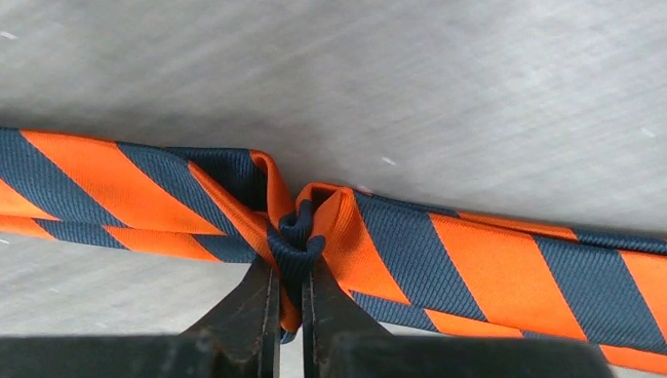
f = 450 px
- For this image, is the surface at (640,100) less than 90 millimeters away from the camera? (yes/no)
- no
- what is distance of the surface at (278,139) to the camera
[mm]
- 130 millimeters
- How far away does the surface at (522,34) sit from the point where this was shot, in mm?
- 116 millimeters
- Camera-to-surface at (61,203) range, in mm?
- 132 millimeters
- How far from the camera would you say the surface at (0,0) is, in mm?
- 116 millimeters
